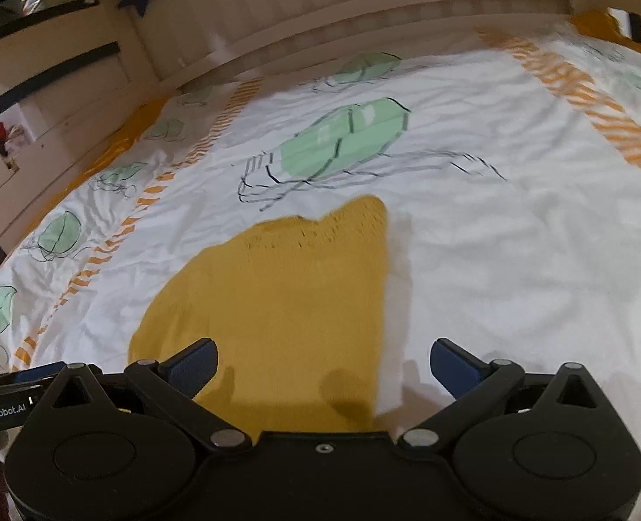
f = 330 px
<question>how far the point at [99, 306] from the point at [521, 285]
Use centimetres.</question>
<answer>Around 49.0cm.</answer>
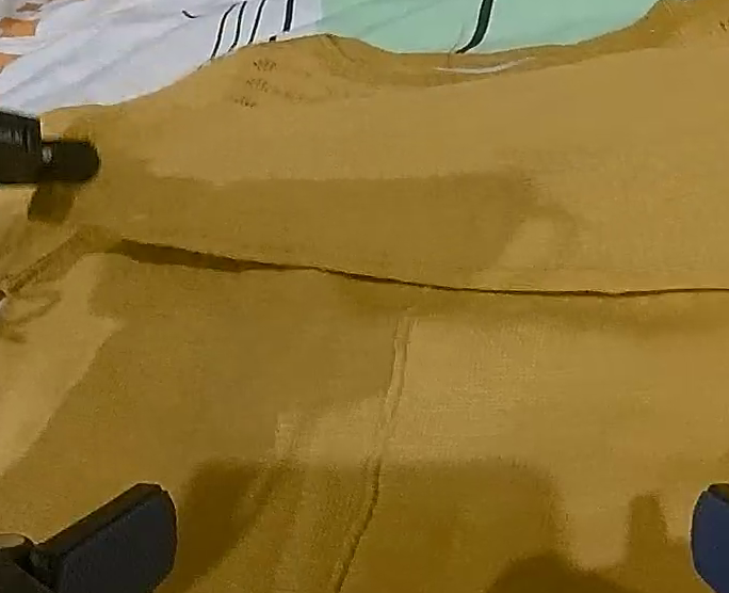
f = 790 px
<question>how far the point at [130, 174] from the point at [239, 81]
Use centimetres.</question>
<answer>Around 7.8cm.</answer>
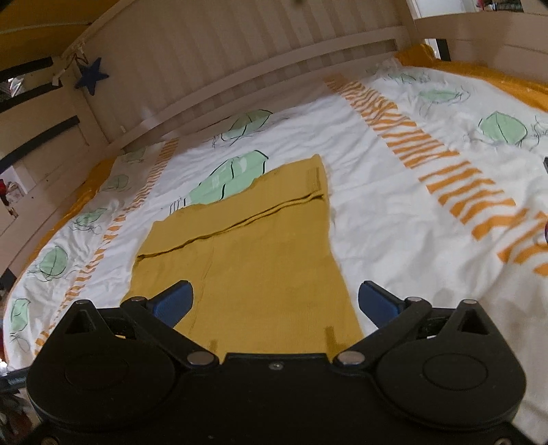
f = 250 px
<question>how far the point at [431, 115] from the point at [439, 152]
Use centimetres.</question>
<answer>Around 18.9cm.</answer>
